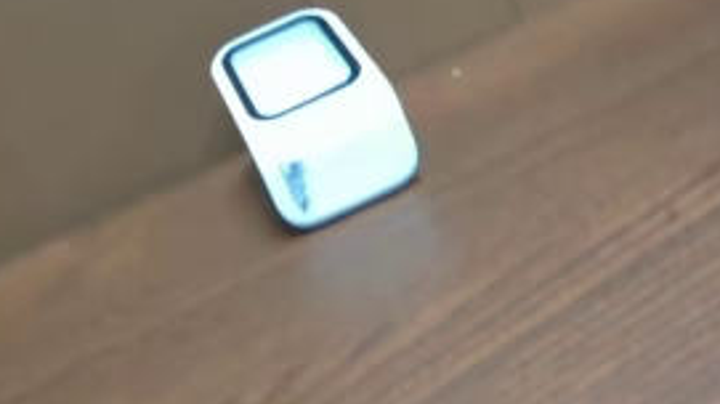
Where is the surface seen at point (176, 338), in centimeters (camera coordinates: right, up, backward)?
(-10.0, -7.4, -46.1)

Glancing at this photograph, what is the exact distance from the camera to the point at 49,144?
601 mm

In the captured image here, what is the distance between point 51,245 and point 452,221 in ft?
0.989

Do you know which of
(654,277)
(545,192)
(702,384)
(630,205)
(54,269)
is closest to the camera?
(702,384)

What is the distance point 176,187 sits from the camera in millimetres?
619

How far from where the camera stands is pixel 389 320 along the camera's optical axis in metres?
0.421

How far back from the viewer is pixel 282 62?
533mm

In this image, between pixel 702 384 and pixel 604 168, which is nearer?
pixel 702 384

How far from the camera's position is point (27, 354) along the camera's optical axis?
1.618 feet

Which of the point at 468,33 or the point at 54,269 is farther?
the point at 468,33

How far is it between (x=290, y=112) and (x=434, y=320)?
0.505 ft

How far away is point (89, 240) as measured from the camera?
593mm

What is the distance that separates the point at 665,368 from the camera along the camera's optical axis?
34.8 centimetres

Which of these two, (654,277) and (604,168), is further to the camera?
(604,168)

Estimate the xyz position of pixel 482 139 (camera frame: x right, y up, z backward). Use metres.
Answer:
(0.072, 0.038, -0.539)

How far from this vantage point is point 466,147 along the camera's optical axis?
1.757 feet

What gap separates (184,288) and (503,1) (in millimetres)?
333

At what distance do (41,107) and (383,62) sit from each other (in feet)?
0.833

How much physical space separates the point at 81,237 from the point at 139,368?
0.603 ft

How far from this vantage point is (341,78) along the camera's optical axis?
511mm

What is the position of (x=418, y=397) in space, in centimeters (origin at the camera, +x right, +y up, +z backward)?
(2.3, -8.2, -37.2)

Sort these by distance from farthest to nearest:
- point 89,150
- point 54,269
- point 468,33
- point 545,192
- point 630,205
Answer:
point 468,33, point 89,150, point 54,269, point 545,192, point 630,205

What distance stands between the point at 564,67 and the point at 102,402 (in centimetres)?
35.8
